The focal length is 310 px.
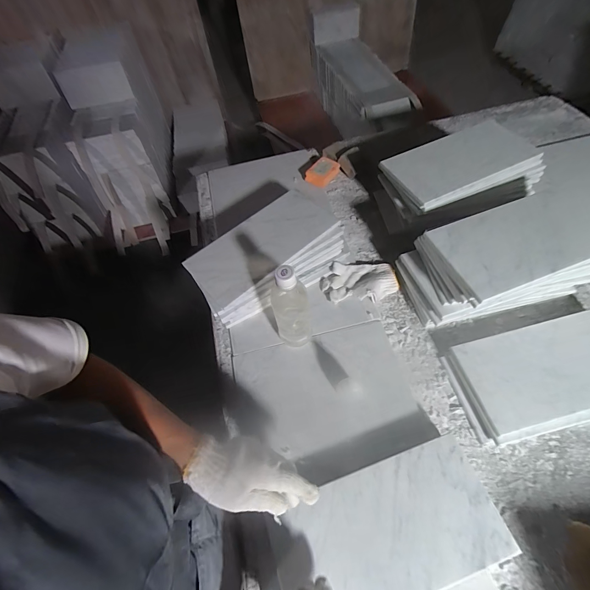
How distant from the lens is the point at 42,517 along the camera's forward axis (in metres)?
0.178

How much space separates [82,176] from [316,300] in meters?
1.567

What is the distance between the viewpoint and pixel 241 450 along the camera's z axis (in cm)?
37.8

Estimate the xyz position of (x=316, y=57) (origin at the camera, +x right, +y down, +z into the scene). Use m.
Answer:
(0.137, -1.540, 1.996)

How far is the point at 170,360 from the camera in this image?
6.609 ft

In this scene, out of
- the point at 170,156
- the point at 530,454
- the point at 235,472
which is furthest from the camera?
the point at 170,156

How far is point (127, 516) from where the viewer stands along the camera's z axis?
22.8cm

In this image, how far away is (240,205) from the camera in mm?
843

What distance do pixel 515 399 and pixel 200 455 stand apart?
50.0cm

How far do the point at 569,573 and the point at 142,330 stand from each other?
2050 mm

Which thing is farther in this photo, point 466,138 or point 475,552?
point 466,138

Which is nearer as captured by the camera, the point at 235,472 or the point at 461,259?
the point at 235,472

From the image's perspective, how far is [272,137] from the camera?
80.94 inches

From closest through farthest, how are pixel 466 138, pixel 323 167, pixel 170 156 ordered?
pixel 466 138 < pixel 323 167 < pixel 170 156

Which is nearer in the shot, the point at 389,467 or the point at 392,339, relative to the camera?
the point at 389,467

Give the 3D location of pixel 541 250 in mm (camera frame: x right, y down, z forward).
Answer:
(398, -71, 497)

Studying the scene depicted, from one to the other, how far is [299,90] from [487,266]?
233.5cm

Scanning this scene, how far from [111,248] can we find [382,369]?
1688 millimetres

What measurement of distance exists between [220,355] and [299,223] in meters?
0.321

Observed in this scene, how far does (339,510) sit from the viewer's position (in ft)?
1.426

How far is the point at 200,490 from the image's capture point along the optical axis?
358 millimetres

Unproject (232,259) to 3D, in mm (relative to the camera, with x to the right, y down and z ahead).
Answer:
(-127, -73, 623)

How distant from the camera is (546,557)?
43.0 cm
